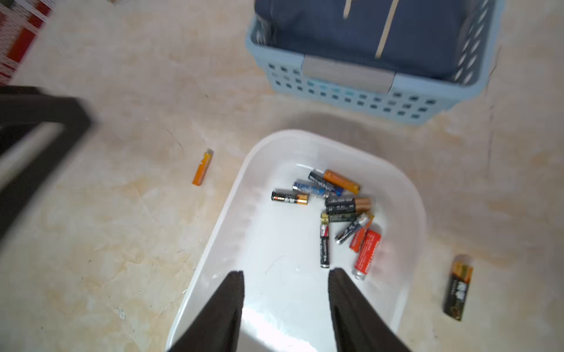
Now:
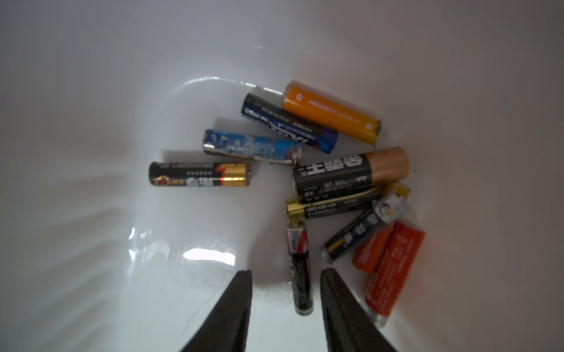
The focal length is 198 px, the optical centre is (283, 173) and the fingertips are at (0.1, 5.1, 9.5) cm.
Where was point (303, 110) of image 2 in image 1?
[330, 179]
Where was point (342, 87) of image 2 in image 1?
[345, 173]
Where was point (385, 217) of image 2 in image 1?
[360, 222]
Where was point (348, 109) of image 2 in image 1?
[348, 180]
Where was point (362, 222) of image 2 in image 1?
[352, 225]
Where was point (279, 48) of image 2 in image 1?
[323, 157]
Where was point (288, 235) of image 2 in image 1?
[320, 228]
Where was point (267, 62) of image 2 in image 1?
[318, 161]
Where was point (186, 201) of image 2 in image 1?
[283, 208]
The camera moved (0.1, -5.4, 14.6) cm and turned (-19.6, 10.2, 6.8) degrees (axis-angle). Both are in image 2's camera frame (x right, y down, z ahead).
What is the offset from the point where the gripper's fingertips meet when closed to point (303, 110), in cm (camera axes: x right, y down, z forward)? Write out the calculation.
In image 1: (330, 179)
Lens distortion: small
Without the rotation = (330, 179) rotated by (19.6, -10.2, -6.8) degrees = (291, 106)
Parallax in x = 291 − 303 = -12 px
Pixels from centre = 291 − 283 = 8 px
Depth = (focal length × move right − pixels from centre × move ahead) / parallax = (198 × 0.1 − 8 × 14.6) / (-12) = (19.8 − 116.8) / (-12) = -97 / (-12) = 8.1 cm
Right of the camera ≈ 0.8 cm
Down from the camera ≈ -2.4 cm
Offset = (right, down, depth) − fingertips = (0.8, -2.4, 8.1) − (0.1, 5.1, 9.5) = (0.7, -7.5, -1.4) cm
Is that point where the fingertips would close? no
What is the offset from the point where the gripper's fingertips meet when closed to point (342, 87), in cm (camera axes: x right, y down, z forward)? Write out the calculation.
In image 1: (345, 173)
Lens distortion: small
Without the rotation = (345, 173) rotated by (19.6, -10.2, -6.8) degrees = (306, 98)
Parallax in x = 306 − 342 = -36 px
Pixels from centre = 306 − 283 = 23 px
Depth = (focal length × move right − pixels from centre × move ahead) / parallax = (198 × 0.1 − 23 × 14.6) / (-36) = (19.8 − 335.8) / (-36) = -316 / (-36) = 8.8 cm
Right of the camera ≈ 2.6 cm
Down from the camera ≈ -3.5 cm
Offset = (right, down, depth) − fingertips = (2.6, -3.5, 8.8) − (0.1, 5.1, 9.5) = (2.5, -8.6, -0.7) cm
Is that point where the fingertips would close? no
